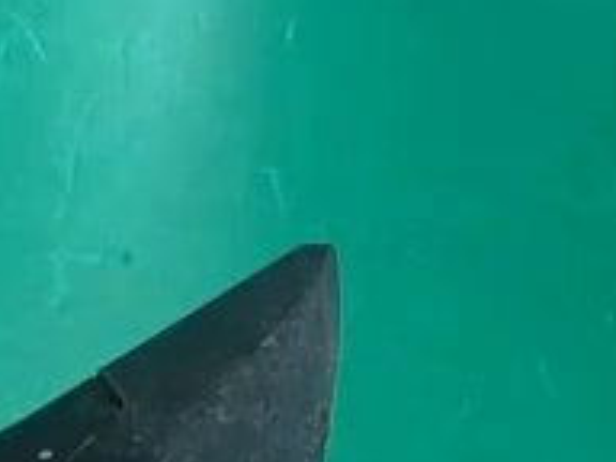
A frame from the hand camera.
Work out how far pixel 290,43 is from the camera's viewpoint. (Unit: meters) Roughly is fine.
0.38
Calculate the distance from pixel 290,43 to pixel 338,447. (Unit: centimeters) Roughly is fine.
14
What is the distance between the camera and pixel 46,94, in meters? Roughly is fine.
0.36
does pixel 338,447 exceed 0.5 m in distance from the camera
no
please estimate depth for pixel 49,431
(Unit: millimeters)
73
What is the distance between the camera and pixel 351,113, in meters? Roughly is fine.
0.37
